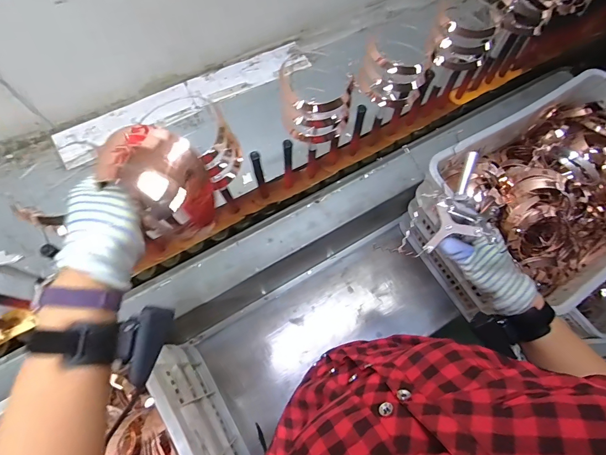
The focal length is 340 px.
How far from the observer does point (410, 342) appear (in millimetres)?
508

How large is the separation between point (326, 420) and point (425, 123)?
685 mm

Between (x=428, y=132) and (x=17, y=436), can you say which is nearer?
(x=17, y=436)

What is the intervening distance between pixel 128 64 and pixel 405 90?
1.875 ft

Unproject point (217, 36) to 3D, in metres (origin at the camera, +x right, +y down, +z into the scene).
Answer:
(-0.189, -0.438, 0.814)

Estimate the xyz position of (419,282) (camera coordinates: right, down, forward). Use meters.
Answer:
(0.288, 0.135, 0.815)

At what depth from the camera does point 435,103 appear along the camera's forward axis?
29.46 inches

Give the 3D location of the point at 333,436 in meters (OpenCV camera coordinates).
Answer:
(0.027, 0.178, 0.290)

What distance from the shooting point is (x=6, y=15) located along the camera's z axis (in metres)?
0.613

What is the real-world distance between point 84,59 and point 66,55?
0.028 metres

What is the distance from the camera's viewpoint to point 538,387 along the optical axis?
25.1cm

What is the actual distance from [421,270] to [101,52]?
826 mm

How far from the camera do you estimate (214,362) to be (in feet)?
2.549

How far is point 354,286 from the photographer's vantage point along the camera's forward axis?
0.826 m

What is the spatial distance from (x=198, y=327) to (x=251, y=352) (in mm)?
130

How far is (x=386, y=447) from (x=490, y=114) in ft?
2.778

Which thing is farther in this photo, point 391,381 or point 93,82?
point 93,82

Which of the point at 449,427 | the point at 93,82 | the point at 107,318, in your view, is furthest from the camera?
the point at 93,82

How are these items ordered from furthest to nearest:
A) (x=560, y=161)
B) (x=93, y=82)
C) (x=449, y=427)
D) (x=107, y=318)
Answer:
1. (x=93, y=82)
2. (x=560, y=161)
3. (x=107, y=318)
4. (x=449, y=427)

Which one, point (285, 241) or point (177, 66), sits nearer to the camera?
point (285, 241)

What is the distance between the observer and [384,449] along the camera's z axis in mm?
259

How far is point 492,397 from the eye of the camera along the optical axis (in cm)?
25.4

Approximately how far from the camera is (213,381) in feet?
2.477
